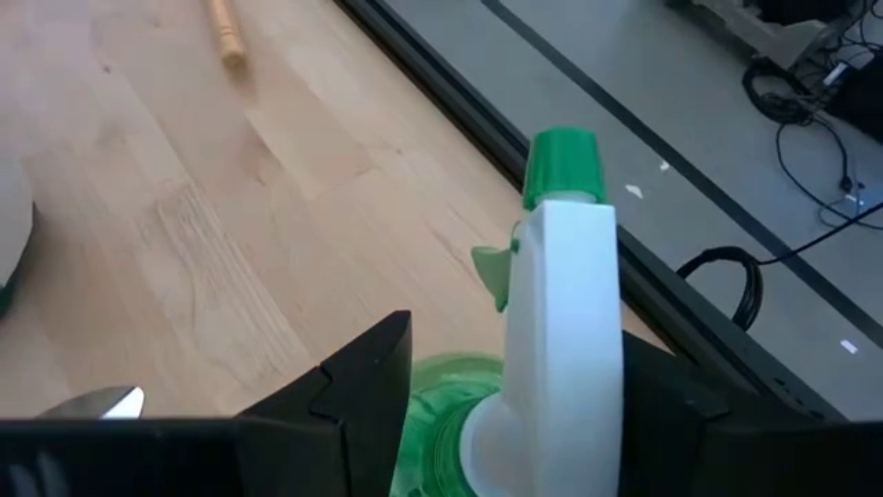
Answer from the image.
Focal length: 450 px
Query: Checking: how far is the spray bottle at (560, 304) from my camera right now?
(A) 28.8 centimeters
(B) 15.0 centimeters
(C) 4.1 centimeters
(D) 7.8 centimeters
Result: (D)
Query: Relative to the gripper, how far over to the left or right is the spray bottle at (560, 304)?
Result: 1.0 centimeters right
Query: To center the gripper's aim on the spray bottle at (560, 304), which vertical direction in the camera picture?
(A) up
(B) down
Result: (A)
